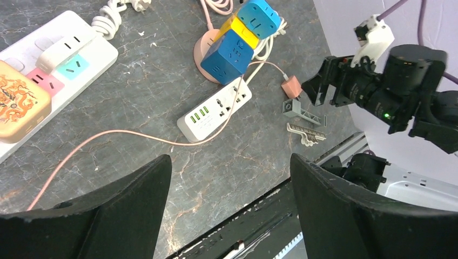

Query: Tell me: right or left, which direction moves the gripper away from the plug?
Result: Right
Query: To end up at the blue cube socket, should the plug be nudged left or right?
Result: Right
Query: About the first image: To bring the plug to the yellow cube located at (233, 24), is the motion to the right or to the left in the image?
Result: Right
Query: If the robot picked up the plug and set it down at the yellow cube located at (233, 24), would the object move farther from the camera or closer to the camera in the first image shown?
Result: Farther
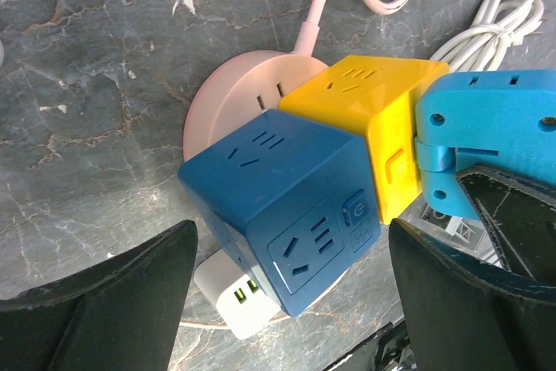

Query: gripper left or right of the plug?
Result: Right
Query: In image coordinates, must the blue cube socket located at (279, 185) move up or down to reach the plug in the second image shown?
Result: Down
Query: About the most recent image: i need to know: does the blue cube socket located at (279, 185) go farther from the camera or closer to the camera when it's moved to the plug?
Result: Farther
